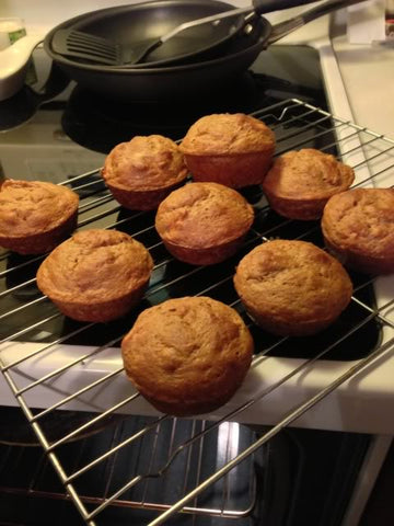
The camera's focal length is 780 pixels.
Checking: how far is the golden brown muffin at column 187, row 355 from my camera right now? The golden brown muffin at column 187, row 355 sits about 43.9 centimeters away.
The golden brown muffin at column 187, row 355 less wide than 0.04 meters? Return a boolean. False
